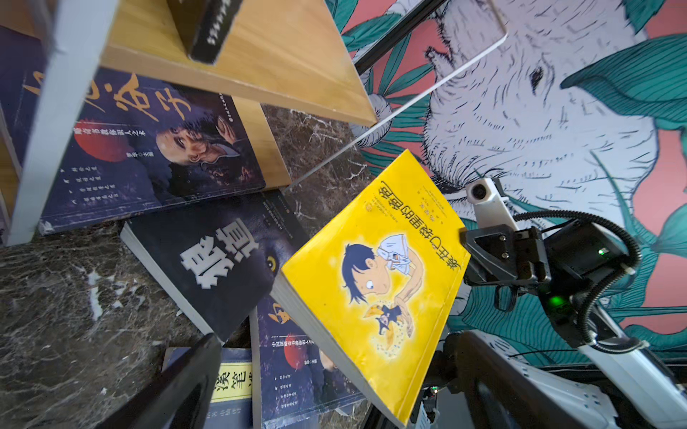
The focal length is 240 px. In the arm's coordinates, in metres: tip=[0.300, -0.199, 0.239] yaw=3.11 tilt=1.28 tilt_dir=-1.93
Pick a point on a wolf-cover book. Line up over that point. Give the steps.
Wolf-cover book: at (208, 260)
Spot straight below the gripper: (160, 380)
Error right in the image ≈ 0.012 m
Error up in the image ≈ 0.108 m
Image right, in the arm's axes = (cos(yaw), sin(yaw)) = (cos(3.11), sin(3.11)) = (-1.000, 0.032)
Image up, in the arm's axes = (-sin(yaw), cos(yaw)) = (-0.032, -1.000)
Move = error right × image right + error up × image up = 0.012 × (-1.000, 0.032) + 0.108 × (-0.032, -1.000) = (-0.015, -0.108) m
Goal = tip + move = (0.300, -0.199) + (-0.015, -0.108) = (0.285, -0.307) m
Length of the move = √((-0.015)² + (-0.108)²) = 0.109 m
Lined up to begin with (within 0.02 m)? 0.109 ≥ 0.02, so no
